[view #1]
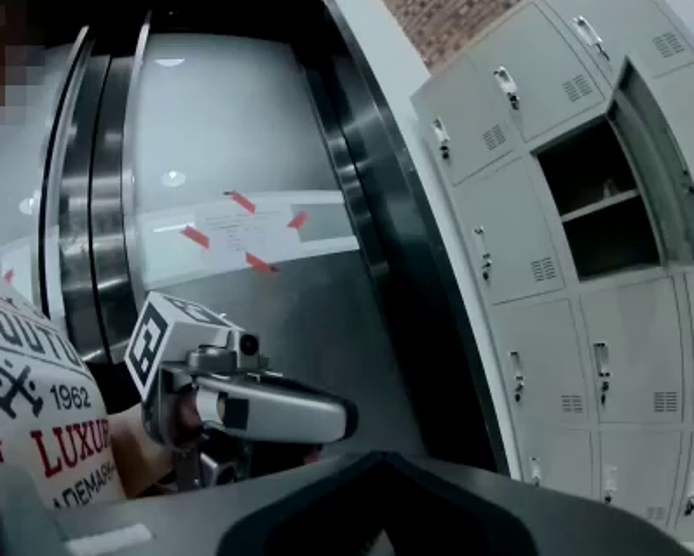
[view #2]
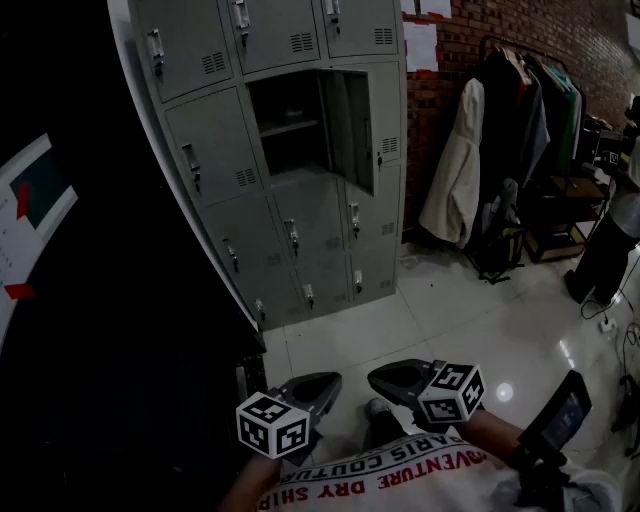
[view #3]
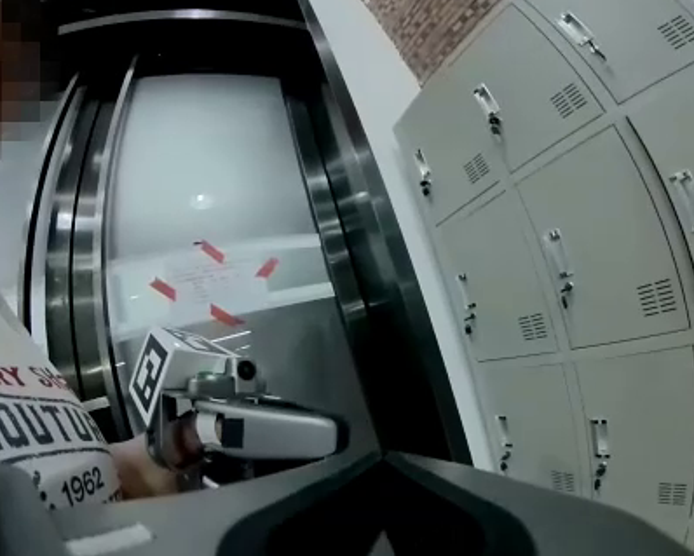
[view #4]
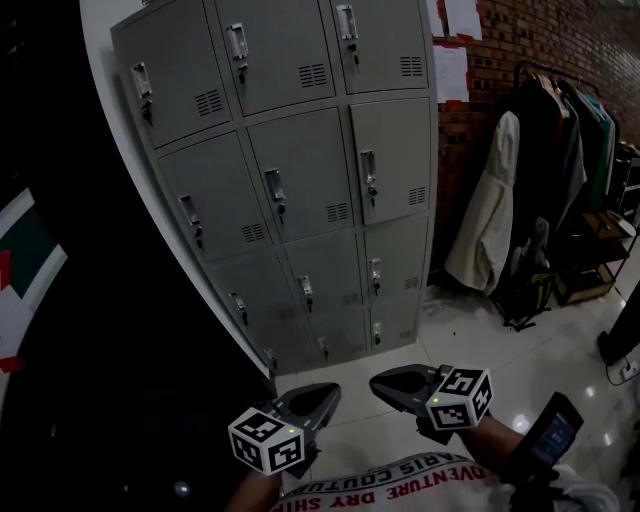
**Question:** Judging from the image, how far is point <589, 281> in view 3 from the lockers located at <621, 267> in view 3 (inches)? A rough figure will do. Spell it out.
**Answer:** Three inches.

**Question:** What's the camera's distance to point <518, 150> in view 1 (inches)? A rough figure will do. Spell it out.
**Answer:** Twenty-seven inches.

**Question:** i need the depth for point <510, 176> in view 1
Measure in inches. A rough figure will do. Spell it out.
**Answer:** Twenty-eight inches.

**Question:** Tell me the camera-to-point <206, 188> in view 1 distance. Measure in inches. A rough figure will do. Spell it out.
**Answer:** Thirty-one inches.

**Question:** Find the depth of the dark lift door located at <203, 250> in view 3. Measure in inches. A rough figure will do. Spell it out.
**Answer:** Thirty-two inches.

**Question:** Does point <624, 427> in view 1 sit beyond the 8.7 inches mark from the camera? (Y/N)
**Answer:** Y.

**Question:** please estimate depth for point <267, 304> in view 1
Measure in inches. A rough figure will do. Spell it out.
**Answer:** Thirty inches.

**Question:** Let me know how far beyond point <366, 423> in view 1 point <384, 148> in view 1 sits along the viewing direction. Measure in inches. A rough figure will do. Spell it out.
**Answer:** Six inches.

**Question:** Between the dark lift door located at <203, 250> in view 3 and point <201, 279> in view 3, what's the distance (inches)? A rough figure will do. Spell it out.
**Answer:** Four inches.

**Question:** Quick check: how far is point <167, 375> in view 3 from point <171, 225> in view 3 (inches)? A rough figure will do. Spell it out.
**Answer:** Thirty-two inches.

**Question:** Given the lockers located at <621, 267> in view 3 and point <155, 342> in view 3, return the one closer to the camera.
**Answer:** Point <155, 342> in view 3.

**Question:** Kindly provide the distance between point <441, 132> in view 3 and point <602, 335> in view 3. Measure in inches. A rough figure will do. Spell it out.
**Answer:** Twenty-eight inches.

